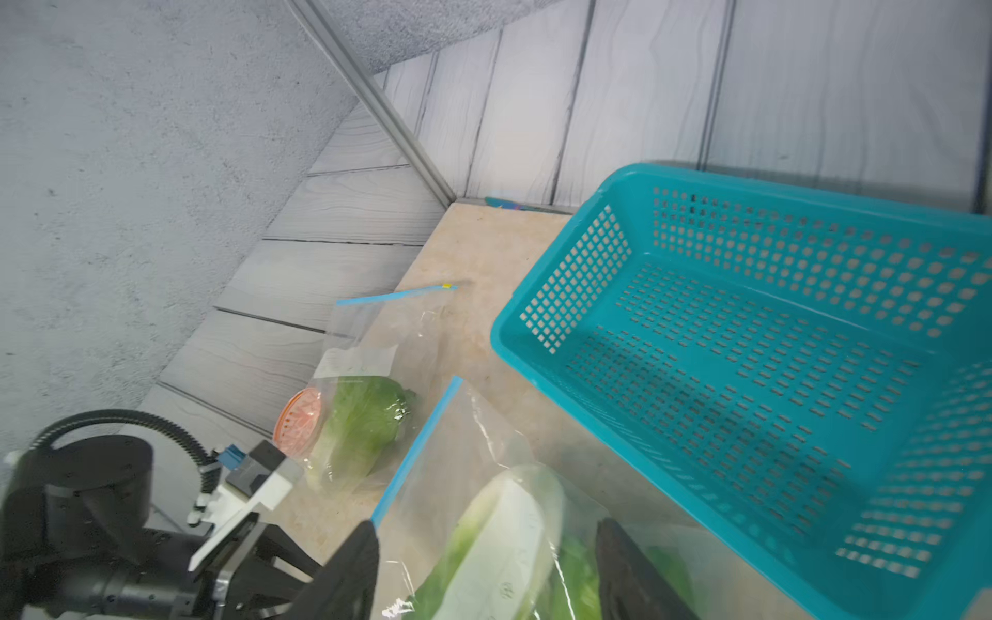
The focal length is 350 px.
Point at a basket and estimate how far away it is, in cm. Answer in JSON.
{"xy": [756, 328], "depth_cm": 34.3}
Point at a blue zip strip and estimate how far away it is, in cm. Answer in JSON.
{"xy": [449, 287], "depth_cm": 58.7}
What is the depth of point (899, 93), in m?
0.257
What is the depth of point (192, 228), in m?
0.494
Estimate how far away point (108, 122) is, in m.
0.407
